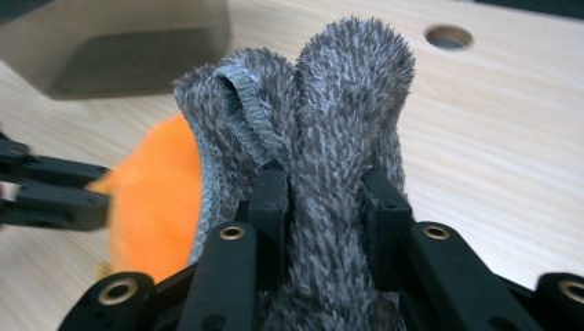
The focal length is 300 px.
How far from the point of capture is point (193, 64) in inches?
11.30

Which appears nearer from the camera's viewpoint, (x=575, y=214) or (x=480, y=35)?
(x=575, y=214)

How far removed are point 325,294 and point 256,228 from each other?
0.078 ft

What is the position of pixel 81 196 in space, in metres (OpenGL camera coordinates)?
(-0.096, -0.014, -0.136)

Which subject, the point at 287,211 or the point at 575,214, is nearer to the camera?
the point at 287,211

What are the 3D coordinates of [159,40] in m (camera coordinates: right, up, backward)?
(-0.114, 0.109, -0.258)

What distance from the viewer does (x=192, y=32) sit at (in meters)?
0.263

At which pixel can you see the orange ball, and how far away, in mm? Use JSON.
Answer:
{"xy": [154, 200], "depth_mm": 110}

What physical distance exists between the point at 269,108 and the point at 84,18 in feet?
0.775

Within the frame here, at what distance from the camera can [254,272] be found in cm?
5.8

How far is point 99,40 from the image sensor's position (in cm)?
25.4

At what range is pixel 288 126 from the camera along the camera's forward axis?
3.53 inches

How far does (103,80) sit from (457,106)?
13.30 inches

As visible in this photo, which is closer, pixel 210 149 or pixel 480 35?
pixel 210 149

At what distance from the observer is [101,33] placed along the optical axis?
0.811 ft

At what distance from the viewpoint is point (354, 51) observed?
3.72 inches

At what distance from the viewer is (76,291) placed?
194 millimetres

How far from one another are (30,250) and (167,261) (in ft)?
0.612
